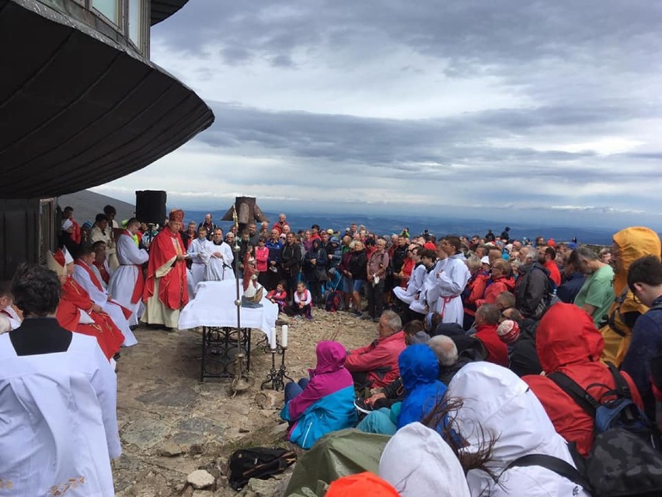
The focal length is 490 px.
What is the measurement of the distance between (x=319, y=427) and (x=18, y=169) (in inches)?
151

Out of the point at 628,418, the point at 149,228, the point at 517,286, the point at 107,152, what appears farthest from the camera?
the point at 149,228

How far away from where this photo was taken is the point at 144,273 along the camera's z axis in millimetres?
8852

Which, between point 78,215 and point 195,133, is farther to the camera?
point 78,215

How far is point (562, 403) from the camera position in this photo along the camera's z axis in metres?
2.63

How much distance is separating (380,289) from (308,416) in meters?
6.36

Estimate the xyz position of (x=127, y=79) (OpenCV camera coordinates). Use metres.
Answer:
(-1.67, -1.39, 4.02)

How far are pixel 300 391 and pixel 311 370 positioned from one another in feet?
1.77

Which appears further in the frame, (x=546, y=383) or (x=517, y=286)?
(x=517, y=286)

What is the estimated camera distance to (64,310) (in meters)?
5.39

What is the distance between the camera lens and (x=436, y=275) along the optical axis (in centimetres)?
732

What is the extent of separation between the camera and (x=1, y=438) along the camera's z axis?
7.60ft

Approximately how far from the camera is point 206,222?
44.0 feet

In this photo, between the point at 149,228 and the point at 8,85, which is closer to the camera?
the point at 8,85

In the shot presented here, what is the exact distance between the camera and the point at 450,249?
7059 mm

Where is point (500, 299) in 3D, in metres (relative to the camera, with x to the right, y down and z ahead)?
(1.95, 0.59, 5.60)

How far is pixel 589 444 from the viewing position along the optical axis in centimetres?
257

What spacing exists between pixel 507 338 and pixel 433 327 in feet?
8.64

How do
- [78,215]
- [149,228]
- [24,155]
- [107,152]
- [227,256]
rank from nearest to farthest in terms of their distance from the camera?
1. [24,155]
2. [107,152]
3. [227,256]
4. [149,228]
5. [78,215]

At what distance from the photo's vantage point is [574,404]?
2635mm

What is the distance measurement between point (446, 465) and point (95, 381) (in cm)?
187

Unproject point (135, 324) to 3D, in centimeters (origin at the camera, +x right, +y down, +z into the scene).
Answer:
(-352, 137, 879)

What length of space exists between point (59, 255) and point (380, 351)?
4160 millimetres
